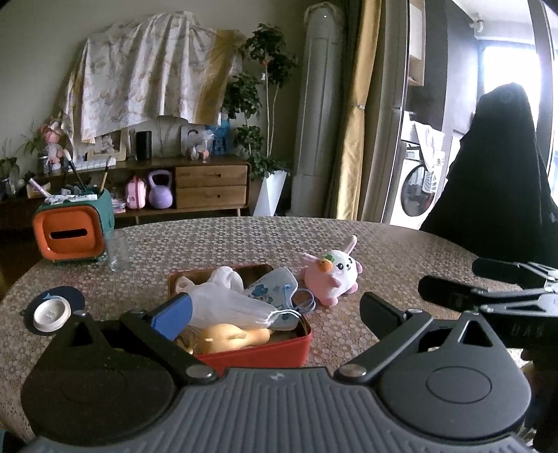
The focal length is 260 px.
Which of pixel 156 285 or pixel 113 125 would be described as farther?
pixel 113 125

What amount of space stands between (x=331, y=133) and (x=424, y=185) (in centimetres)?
97.9

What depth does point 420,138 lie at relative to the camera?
69.36 inches

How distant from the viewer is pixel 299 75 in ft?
5.65

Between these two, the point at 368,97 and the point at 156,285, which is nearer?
the point at 156,285

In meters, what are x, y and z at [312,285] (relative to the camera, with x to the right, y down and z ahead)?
(0.064, 0.094, 0.453)

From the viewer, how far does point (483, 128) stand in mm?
747

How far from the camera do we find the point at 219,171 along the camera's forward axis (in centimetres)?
168.2

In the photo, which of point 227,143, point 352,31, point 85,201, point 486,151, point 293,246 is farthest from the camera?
point 227,143

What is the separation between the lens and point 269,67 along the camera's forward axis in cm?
158.9

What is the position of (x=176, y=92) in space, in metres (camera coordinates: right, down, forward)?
(-0.678, -0.952, 1.508)

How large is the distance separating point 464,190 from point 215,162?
148.9 centimetres

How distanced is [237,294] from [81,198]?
0.40 m

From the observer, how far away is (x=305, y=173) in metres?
1.90

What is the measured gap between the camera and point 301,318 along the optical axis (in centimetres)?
33.7

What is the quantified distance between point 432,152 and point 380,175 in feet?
2.05

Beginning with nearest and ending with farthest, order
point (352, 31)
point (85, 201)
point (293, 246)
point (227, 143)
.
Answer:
1. point (85, 201)
2. point (293, 246)
3. point (352, 31)
4. point (227, 143)

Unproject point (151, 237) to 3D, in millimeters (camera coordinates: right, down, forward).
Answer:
(-324, 14, 627)

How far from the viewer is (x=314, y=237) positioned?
0.72 m

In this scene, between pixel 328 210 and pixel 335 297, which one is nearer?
pixel 335 297

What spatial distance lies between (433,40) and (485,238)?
224.6 centimetres

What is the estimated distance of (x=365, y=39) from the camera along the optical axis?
1.32 meters

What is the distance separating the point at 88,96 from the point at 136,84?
365mm
